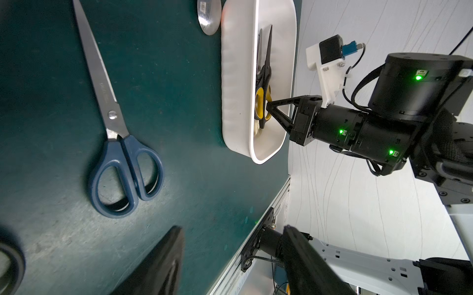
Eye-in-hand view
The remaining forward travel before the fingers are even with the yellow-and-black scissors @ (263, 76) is 0.261 m.
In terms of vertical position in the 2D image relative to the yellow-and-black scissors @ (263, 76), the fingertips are further down.
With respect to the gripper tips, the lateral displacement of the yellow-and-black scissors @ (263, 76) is 0.054 m right.
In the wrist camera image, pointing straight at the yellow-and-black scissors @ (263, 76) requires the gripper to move up.
